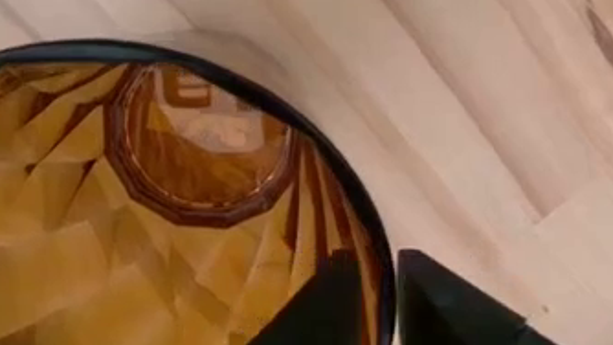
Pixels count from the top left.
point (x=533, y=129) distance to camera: 211 mm
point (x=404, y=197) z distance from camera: 218 mm
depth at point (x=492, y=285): 232 mm
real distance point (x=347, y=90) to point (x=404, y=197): 46 mm
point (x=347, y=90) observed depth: 205 mm
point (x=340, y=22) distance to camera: 197 mm
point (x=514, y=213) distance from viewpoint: 222 mm
